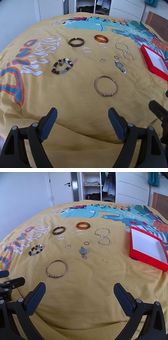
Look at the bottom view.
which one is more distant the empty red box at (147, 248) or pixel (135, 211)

pixel (135, 211)

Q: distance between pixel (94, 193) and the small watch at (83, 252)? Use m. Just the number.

1.709

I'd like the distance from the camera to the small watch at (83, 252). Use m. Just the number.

0.284

